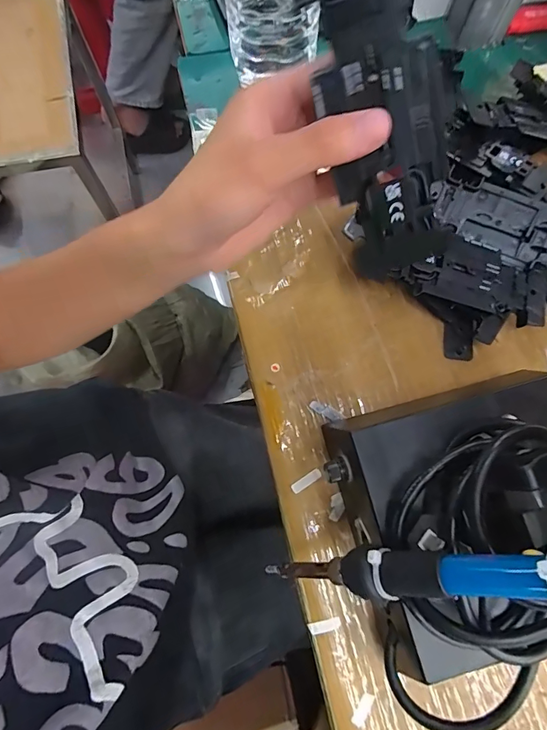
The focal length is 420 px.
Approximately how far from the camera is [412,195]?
0.179 m

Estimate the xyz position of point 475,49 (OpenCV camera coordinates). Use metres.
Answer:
(0.178, -0.277, 0.350)

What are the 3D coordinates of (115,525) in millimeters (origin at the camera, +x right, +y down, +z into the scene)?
(-136, 138, 374)

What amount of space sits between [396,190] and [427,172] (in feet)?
0.048

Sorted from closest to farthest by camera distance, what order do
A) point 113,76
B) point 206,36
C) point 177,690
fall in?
point 206,36
point 177,690
point 113,76

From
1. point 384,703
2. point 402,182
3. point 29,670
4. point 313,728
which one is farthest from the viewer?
point 313,728

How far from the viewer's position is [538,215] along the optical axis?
0.909 ft

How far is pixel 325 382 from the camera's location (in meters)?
0.284

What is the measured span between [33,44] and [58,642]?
36.20 inches

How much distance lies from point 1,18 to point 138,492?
84.7 cm

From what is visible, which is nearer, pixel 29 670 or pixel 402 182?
pixel 402 182

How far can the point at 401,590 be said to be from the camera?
17.9 cm

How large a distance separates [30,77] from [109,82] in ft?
1.548

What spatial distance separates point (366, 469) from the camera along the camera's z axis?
8.68 inches

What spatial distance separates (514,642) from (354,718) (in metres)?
0.120

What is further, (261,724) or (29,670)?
(261,724)

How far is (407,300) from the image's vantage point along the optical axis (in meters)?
0.295

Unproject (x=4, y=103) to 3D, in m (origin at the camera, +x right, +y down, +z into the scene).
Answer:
(-0.423, -0.414, 0.667)

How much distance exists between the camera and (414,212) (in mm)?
184

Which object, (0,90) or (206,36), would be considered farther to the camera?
(0,90)

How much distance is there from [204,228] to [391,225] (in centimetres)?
8.7

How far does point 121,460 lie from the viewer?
1.330 feet

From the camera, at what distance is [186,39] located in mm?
353
